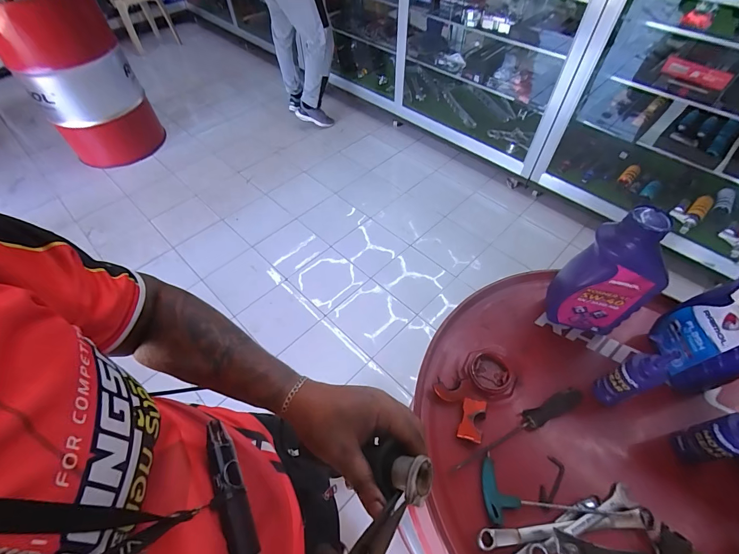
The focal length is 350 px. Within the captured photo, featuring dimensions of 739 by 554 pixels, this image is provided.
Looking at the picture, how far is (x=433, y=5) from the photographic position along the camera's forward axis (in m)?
2.004

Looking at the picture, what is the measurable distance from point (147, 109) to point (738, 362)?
112.76 inches

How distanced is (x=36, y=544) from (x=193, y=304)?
24.2 cm

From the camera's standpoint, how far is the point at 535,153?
6.100 feet

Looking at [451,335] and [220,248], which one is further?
[220,248]

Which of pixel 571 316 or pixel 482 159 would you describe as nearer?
pixel 571 316

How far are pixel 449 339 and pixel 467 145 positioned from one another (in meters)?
1.866

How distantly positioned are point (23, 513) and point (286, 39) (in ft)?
8.479

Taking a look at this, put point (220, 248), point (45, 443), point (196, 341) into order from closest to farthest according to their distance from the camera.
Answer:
point (45, 443), point (196, 341), point (220, 248)

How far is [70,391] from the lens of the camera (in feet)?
0.679

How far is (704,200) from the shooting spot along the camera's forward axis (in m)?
1.648

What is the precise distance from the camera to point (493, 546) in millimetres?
413

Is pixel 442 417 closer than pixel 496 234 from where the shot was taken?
Yes

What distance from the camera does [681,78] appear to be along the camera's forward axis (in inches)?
55.71

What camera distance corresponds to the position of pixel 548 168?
1.853 m

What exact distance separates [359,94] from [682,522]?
250.7cm

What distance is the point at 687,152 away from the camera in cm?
151.2

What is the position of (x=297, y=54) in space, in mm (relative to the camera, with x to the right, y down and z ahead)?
(-467, -1443, 2246)

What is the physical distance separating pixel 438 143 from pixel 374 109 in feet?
1.723

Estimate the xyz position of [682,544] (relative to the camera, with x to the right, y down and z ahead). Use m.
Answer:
(0.367, 0.313, 0.406)

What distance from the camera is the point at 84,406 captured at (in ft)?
0.693

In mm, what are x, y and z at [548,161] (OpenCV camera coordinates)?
(946, -607, 1826)

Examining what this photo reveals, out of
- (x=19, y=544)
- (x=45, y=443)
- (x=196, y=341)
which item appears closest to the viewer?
(x=19, y=544)
